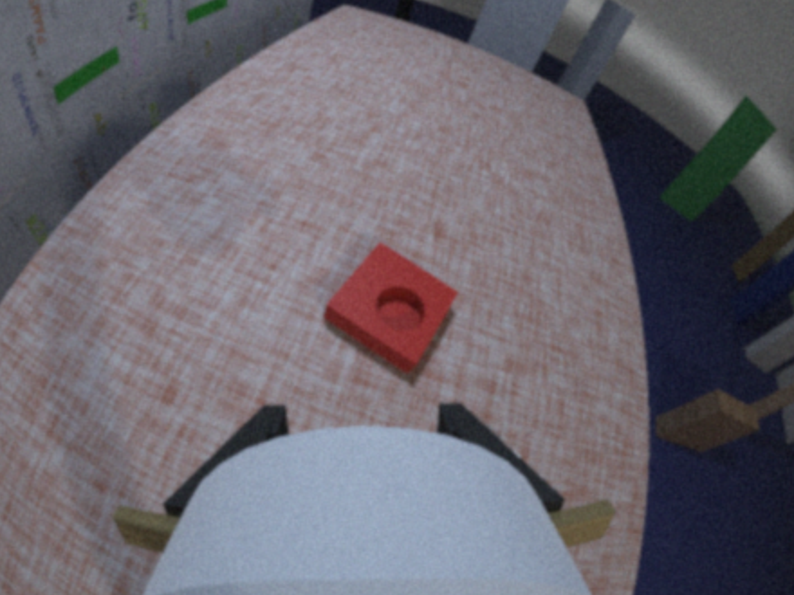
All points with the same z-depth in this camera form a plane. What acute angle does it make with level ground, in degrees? 35°.
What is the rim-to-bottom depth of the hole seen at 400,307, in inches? 0.7 in.
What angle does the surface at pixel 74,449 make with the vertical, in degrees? 90°.
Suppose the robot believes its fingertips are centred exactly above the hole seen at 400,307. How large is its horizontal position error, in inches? 6.3 in.
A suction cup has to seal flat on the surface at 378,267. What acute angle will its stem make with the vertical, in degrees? 0°.
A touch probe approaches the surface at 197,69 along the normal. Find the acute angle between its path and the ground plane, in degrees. 0°.
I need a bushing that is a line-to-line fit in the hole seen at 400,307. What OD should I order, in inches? 1.9 in.
